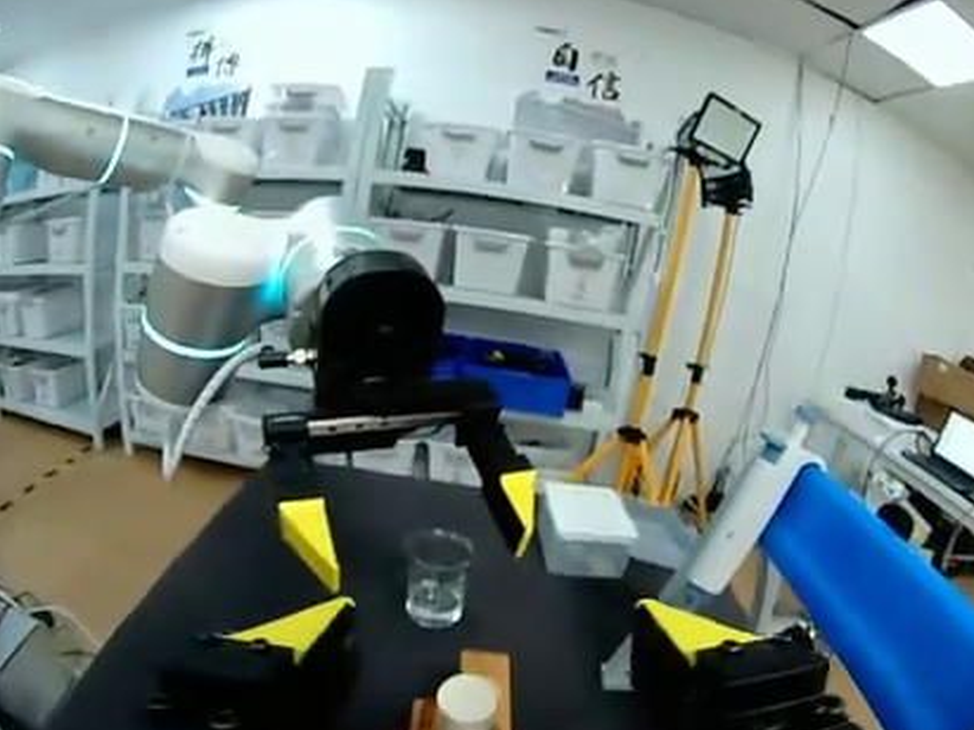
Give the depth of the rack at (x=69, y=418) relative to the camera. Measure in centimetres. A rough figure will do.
The camera is 201 cm from the rack at (x=69, y=418).
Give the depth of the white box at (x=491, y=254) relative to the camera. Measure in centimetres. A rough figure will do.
The camera is 177 cm from the white box at (x=491, y=254).
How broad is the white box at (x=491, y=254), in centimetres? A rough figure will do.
It's about 25 cm across.
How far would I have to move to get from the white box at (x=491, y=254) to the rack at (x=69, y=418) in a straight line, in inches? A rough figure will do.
It's about 95 in.
